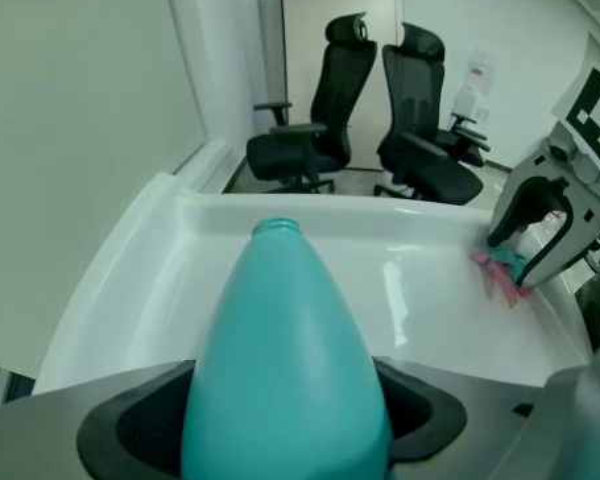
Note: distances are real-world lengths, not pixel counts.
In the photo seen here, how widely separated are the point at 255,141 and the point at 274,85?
1367 mm

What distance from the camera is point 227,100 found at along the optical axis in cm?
143.1

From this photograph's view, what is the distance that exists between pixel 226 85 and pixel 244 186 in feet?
2.853

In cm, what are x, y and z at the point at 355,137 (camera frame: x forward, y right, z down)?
(177.2, 52.3, -94.9)

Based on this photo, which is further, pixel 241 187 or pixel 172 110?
pixel 241 187

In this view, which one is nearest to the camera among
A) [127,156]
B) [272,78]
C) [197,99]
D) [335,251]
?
[335,251]

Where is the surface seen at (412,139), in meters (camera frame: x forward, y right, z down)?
(0.831, 0.515, -0.463)

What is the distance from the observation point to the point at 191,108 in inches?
48.22

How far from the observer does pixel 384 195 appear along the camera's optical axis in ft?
5.315

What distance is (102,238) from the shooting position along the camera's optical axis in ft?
2.102

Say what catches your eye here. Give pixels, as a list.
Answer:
- teal spray bottle (288,400)

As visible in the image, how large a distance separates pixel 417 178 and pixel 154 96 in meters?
1.504

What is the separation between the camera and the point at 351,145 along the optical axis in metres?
1.827

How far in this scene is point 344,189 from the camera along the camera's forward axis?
5.593ft

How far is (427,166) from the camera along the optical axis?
3.382 feet

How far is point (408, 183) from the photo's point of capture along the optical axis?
1.044 m

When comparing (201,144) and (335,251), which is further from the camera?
(201,144)

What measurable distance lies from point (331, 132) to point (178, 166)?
3.260ft
